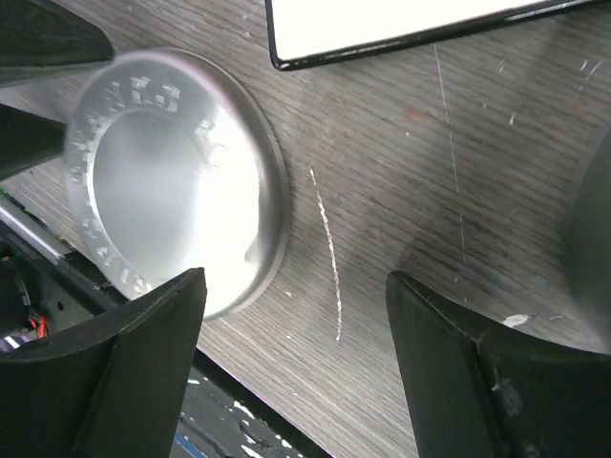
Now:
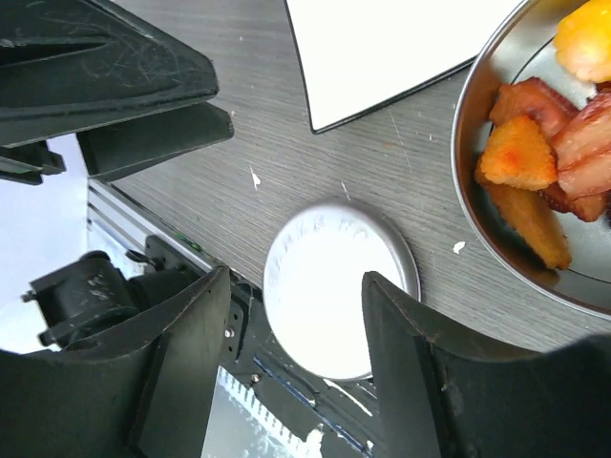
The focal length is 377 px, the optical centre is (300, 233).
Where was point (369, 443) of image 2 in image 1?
out of view
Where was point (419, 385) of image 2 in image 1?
on the gripper
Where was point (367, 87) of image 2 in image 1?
out of view
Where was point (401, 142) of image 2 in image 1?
[446, 116]
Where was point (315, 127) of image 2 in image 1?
[279, 55]
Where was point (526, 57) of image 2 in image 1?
out of view
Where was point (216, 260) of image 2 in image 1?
[66, 245]
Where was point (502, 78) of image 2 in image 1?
out of view
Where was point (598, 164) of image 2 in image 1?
out of view
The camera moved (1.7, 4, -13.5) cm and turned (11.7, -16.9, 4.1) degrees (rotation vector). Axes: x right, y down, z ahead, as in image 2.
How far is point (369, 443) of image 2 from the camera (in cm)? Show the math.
In image 1: out of view, so can't triangulate
Depth by eye ≈ 29.7 cm
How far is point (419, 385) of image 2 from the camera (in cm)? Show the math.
In image 1: it moves with the camera, so can't triangulate
Depth by eye ≈ 7.9 cm
